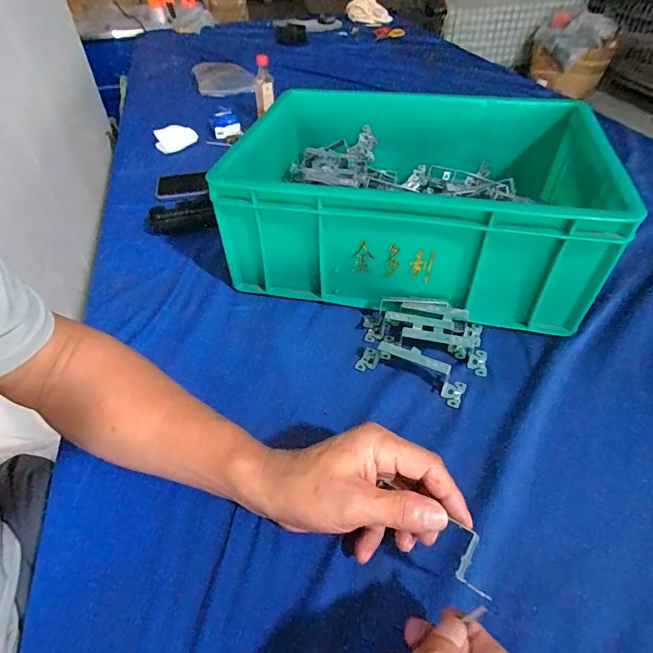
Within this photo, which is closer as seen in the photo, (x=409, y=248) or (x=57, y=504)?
(x=57, y=504)

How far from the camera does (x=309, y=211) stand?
1.415 ft

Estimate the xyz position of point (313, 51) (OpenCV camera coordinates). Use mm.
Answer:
(-43, -879, 1385)

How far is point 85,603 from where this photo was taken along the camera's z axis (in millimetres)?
310

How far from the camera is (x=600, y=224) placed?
0.379 m

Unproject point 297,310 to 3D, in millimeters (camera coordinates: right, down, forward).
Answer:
(-34, -19, 502)

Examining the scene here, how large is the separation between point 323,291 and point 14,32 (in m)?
1.104

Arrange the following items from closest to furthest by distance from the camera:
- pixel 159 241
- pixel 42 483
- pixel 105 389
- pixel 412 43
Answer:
pixel 105 389 → pixel 42 483 → pixel 159 241 → pixel 412 43

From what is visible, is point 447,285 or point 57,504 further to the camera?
point 447,285

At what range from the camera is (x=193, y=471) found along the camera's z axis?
32.0cm

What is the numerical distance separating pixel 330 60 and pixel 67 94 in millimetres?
778

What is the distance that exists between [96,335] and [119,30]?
68.48 inches

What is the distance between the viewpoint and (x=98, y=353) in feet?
1.178

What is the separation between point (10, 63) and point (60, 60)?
0.761ft

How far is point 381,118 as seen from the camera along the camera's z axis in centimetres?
61.7

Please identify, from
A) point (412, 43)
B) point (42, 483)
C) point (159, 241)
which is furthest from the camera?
point (412, 43)

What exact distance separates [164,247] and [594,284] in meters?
0.524

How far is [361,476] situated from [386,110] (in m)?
0.520

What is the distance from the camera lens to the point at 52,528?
1.096ft

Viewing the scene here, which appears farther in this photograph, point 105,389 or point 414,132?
point 414,132

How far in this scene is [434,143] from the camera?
25.13 inches

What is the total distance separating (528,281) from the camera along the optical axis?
1.435ft

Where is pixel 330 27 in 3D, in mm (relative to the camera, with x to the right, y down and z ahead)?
(14, -1007, 1467)
